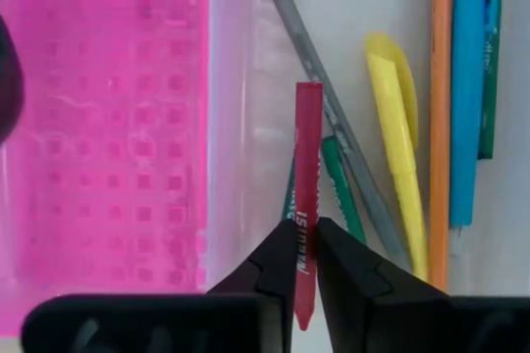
**If things can only be pushed leftward in the camera's view, which of the green crayon at (341, 191) or the orange pencil at (440, 137) should be pushed to widen the gap between them?**
The green crayon

**Moving the center of a region of interest from the red crayon at (305, 196) over to the orange pencil at (440, 137), is the horizontal move to the left or right?**
Right

**To tow the green crayon at (341, 191) farther from the blue pen at (466, 108), which way should the robot drag it, left or right?**
Left

**If the gripper always grabs whichever remaining object is closest to the camera, would it grab the yellow highlighter at (397, 186) later than the red crayon at (305, 196)?**
Yes

**If each half of the frame held a separate inventory, which half's inventory, left or right, would be missing the blue pen at (466, 108)?**
Left

**If the centre marker had to be moved to sit on the yellow highlighter at (397, 186), should the marker go right or left?**
Right

